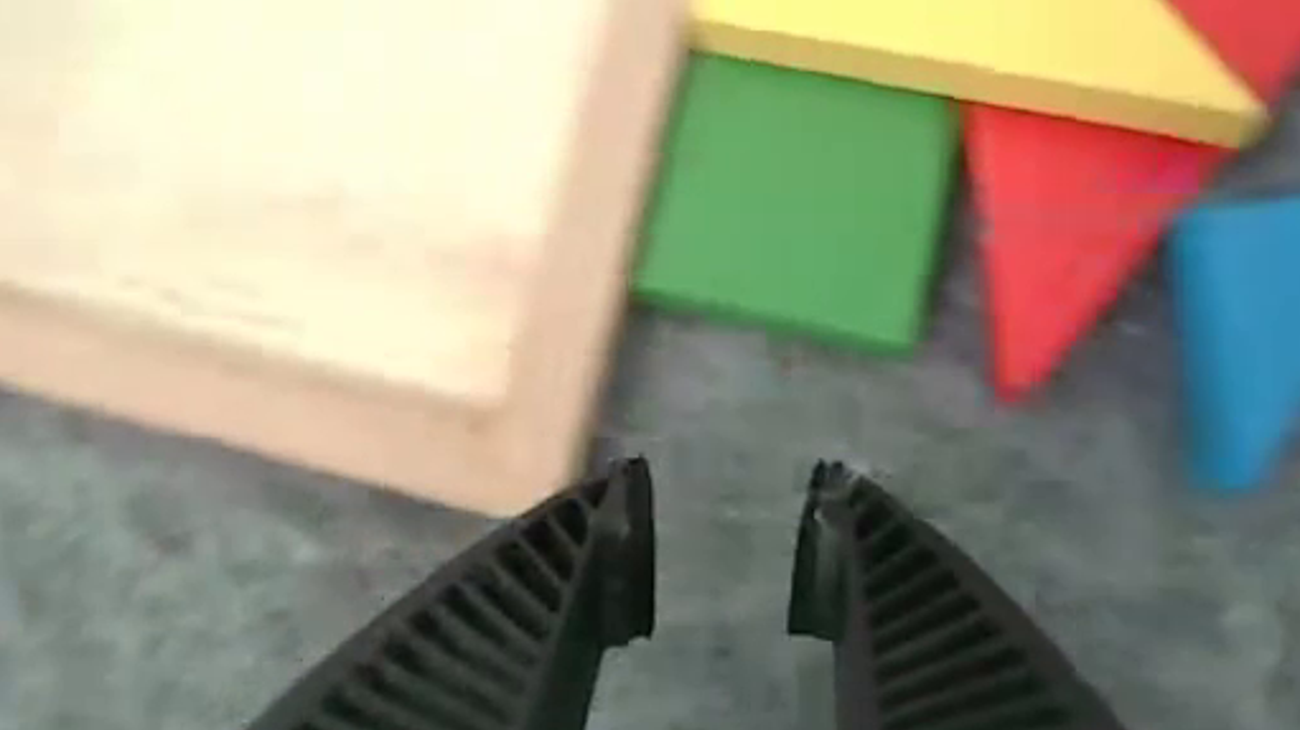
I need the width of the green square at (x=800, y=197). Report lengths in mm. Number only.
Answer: 37
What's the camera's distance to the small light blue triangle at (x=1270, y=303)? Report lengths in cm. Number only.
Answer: 14.1
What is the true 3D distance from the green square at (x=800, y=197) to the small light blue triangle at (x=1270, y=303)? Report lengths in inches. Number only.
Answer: 2.3
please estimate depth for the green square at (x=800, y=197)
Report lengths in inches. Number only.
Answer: 5.8
